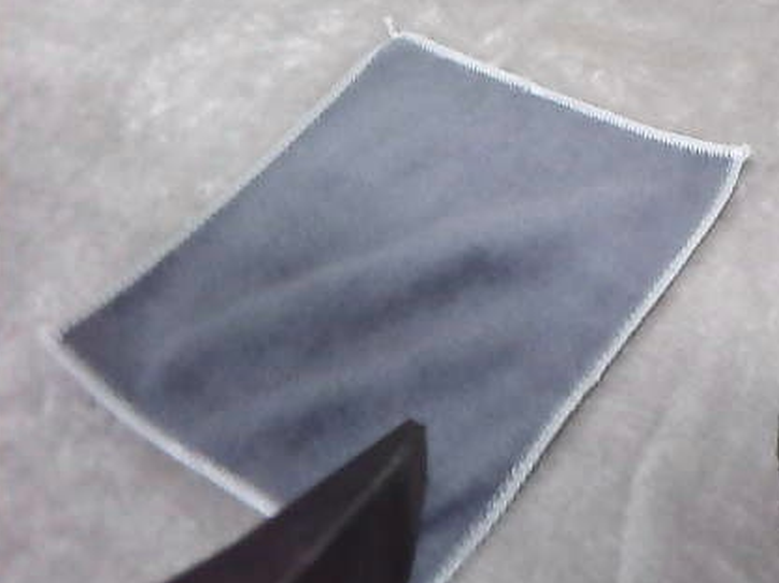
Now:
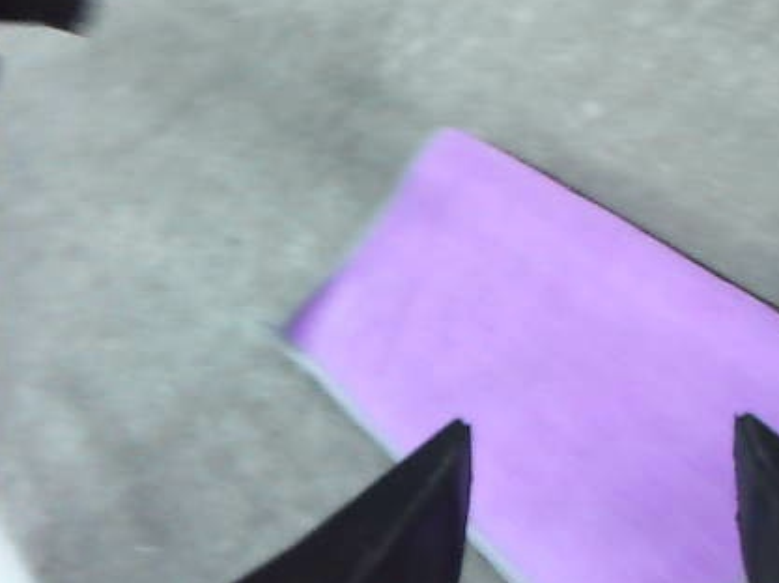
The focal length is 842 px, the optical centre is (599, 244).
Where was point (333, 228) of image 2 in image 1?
[74, 278]
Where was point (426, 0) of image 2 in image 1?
[166, 68]
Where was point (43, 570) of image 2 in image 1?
out of view
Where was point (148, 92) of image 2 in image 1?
out of view
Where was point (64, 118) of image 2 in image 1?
out of view
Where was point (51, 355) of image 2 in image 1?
out of view
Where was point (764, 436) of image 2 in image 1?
on the gripper
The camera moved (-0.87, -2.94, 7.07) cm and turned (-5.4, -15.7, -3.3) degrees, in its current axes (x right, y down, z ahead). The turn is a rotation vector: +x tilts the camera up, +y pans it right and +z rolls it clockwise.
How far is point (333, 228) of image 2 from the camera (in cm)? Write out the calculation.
Match in image 1: (74, 278)
Lens distortion: small
With the camera's turn undone = (74, 278) rotated by (5.4, 15.7, 3.3) degrees = (354, 178)
Disparity in y = 178 - 228 = -50 px
Pixels from centre = 178 - 244 = -66 px
Depth = (focal length * move down - pixels from centre * move ahead) / disparity = (842 * (-2.94) - (-66) * 7.07) / (-50) = (-2475.48 - (-466.62)) / (-50) = -2008.86 / (-50) = 40.2 cm
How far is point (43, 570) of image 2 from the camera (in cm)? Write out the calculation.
Match in image 1: out of view, so can't triangulate
Depth ~ 34.9 cm
